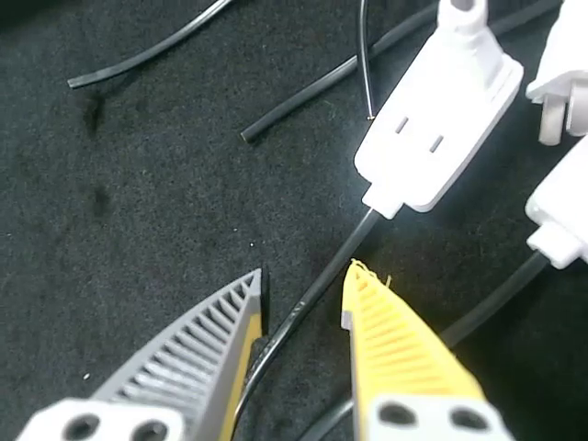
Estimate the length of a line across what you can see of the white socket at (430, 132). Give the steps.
Real size ≈ 6.0 cm
Edges: (384, 216), (489, 27)
Apparent size = sqrt((489 - 384)^2 + (216 - 27)^2) = 216 px
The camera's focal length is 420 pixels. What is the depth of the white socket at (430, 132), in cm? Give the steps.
Distance = focal length * real size / apparent size = 420 * 6.0 / 216 = 11.7 cm
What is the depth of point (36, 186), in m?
0.202
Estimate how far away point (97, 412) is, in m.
0.073
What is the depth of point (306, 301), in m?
0.149
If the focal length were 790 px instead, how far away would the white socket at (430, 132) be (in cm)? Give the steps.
Distance = focal length * real size / apparent size = 790 * 6.0 / 216 = 21.9 cm
